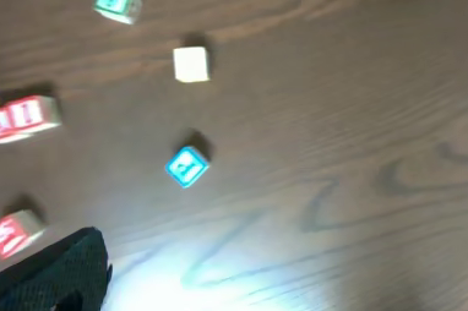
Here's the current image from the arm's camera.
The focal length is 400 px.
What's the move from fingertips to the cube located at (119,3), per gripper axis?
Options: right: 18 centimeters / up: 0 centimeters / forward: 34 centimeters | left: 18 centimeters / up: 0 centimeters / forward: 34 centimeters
left: 18 centimeters / up: 0 centimeters / forward: 34 centimeters
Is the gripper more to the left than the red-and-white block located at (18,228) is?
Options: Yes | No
No
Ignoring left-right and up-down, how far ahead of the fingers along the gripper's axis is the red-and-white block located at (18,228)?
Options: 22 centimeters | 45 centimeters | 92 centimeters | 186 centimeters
22 centimeters
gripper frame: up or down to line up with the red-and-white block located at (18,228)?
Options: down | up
down
